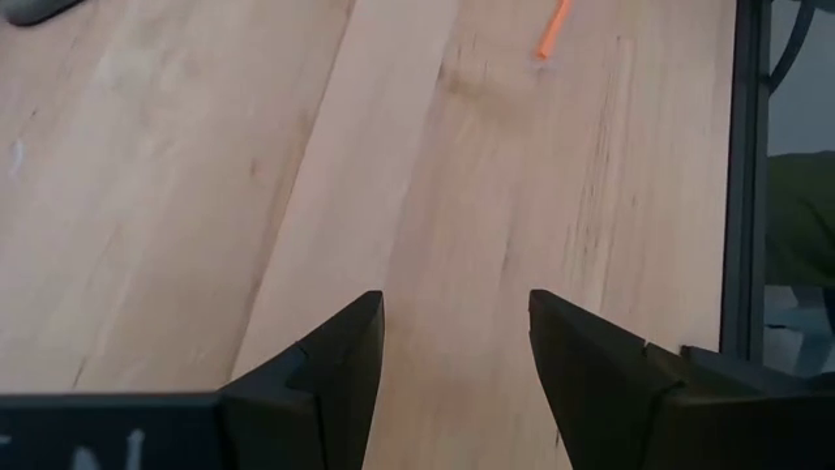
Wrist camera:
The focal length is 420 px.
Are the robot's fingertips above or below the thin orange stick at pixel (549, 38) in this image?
Below.

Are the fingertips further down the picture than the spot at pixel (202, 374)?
No.

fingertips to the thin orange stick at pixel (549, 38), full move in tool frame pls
Right: 5.4 centimetres; up: 7.8 centimetres; forward: 13.5 centimetres.

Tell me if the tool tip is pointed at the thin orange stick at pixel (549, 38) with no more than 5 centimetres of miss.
No.

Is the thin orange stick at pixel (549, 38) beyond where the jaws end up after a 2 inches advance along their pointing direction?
Yes.

